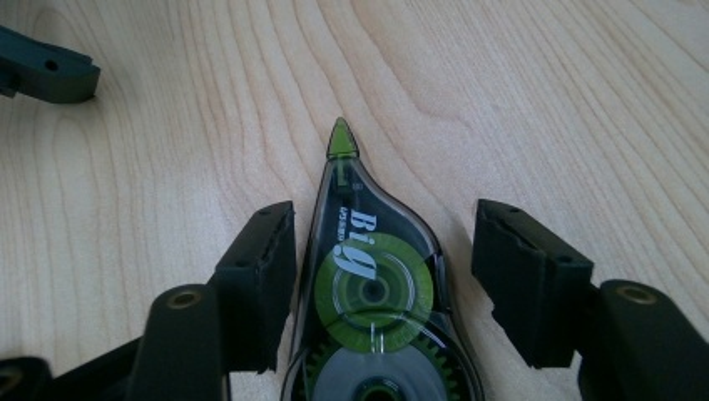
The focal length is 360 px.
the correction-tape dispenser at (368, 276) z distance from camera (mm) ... 94
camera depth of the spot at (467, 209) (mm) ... 113
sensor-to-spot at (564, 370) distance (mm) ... 97
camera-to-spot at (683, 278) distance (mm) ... 105
